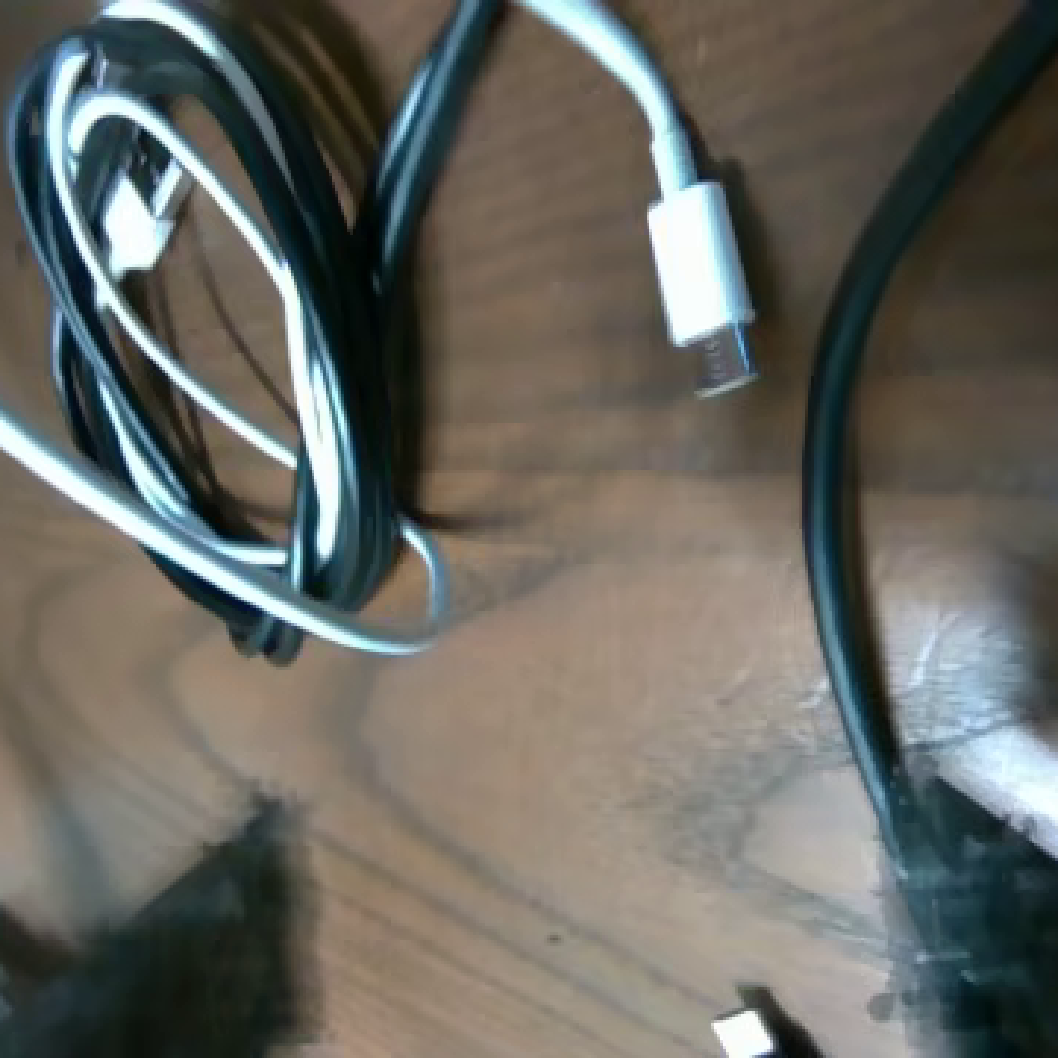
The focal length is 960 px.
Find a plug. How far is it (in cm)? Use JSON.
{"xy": [692, 233], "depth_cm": 11.2}
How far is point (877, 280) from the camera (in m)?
0.101
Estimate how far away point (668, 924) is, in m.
0.154
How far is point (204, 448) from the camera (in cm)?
21.4
